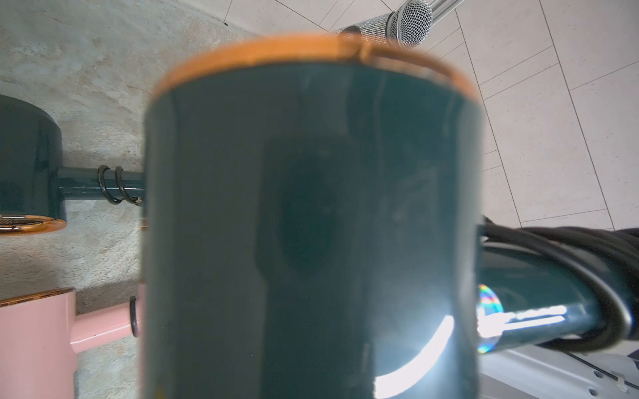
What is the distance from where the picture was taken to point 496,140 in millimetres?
578

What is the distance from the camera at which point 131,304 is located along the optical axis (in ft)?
0.82

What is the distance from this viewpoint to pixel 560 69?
489mm

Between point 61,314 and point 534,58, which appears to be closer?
point 61,314

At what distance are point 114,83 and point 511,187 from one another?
83.3cm

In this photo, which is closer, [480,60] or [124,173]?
[124,173]

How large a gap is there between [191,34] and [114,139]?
23.4 centimetres

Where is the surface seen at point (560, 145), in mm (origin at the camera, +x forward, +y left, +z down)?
(501, -562, -134)

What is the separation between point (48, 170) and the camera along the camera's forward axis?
0.22 m

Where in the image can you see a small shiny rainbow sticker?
(487, 309)

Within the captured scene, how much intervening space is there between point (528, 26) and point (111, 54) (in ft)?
2.71

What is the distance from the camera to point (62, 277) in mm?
242

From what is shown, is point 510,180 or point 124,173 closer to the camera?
point 124,173

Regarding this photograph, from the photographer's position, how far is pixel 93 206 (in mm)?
270

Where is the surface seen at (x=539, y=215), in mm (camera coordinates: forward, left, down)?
(539, -554, 16)

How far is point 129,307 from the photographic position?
0.26 meters

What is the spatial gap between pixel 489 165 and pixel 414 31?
467mm

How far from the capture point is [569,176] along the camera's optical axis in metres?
0.50
